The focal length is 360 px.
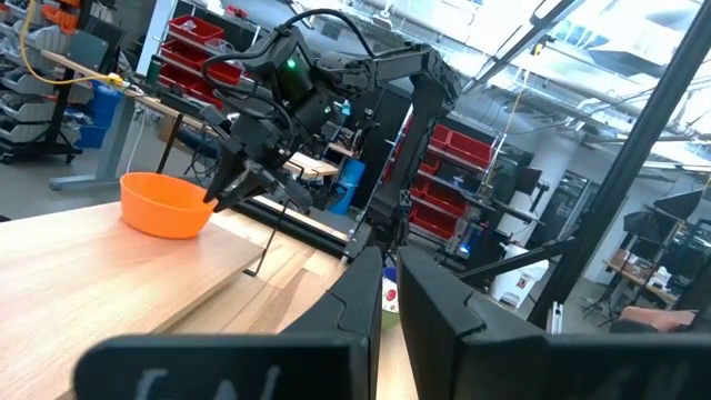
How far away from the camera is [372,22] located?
441.5cm

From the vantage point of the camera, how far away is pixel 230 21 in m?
3.967

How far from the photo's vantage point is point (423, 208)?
401.6cm

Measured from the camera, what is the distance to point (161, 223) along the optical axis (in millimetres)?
436

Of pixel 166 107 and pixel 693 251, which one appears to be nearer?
pixel 166 107

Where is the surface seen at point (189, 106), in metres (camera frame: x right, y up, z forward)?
(-1.012, 0.584, 2.143)

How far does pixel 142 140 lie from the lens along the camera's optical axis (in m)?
3.338

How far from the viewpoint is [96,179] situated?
2.559m

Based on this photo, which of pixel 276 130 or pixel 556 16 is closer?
pixel 276 130

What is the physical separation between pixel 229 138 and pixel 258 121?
4.2cm

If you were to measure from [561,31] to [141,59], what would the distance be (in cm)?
449.5

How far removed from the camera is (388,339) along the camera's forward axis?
1.775 feet

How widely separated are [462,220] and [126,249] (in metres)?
3.704

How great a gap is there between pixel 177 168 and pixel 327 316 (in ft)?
10.336

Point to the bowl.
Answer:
(164, 206)

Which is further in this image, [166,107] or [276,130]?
[166,107]

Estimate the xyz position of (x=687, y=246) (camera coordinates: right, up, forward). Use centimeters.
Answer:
(312.2, -40.3, 338.3)

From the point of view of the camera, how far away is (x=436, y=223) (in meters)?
4.018
